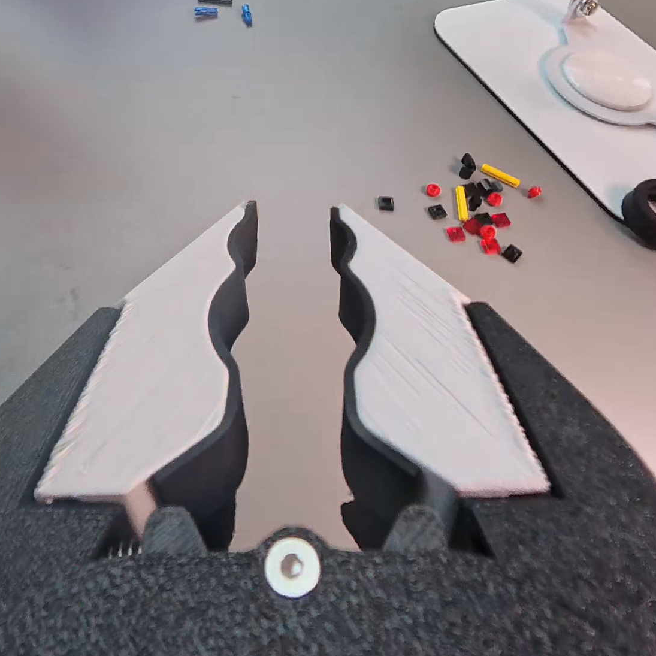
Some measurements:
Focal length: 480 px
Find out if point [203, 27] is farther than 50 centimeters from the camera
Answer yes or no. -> no
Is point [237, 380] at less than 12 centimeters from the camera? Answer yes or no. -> yes
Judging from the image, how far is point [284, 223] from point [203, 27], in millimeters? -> roughly 170 millimeters
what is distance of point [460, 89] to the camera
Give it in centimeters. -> roughly 31.6 centimeters
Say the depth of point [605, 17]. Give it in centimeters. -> roughly 38.1 centimeters
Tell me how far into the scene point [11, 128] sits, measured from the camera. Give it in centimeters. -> roughly 23.6 centimeters
